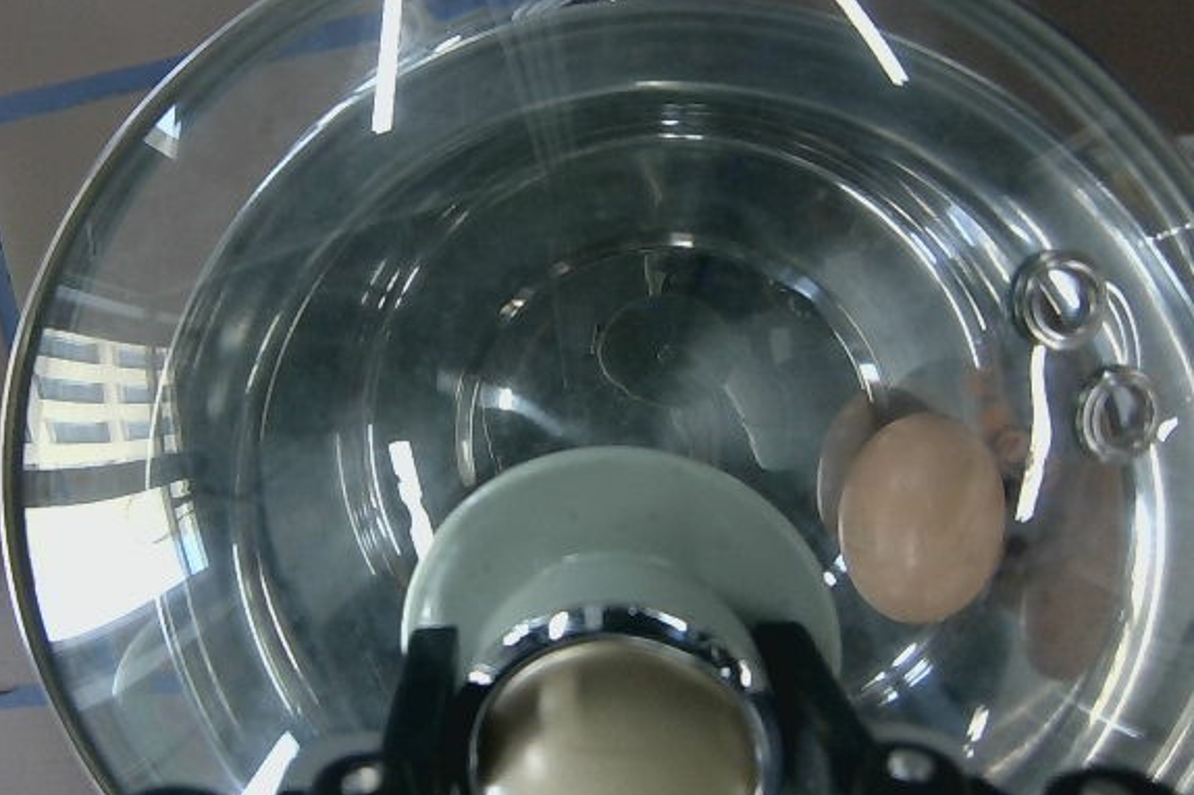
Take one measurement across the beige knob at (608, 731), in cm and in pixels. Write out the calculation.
Actual size ≈ 3.7 cm
Edges: (481, 731), (749, 731)
Apparent size = 749 - 481 = 268 px
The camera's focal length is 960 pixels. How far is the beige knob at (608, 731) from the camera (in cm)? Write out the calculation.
Distance = focal length × actual size / apparent size = 960 × 3.7 / 268 = 13.3 cm
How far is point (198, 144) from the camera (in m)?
0.204
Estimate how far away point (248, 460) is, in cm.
24.3
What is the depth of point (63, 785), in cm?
41.4
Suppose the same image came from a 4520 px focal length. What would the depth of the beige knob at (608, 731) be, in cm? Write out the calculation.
Distance = focal length × actual size / apparent size = 4520 × 3.7 / 268 = 62.4 cm
